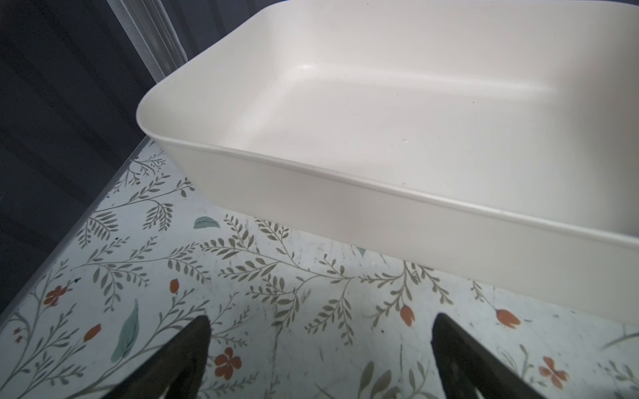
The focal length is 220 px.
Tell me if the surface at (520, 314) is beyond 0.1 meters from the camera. Yes.
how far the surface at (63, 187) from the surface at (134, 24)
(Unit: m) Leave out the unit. 0.227
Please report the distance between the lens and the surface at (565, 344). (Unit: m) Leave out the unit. 0.121
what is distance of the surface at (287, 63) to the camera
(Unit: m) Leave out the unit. 0.292
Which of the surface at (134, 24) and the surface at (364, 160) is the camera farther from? surface at (134, 24)
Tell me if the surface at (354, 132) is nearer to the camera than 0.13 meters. No.
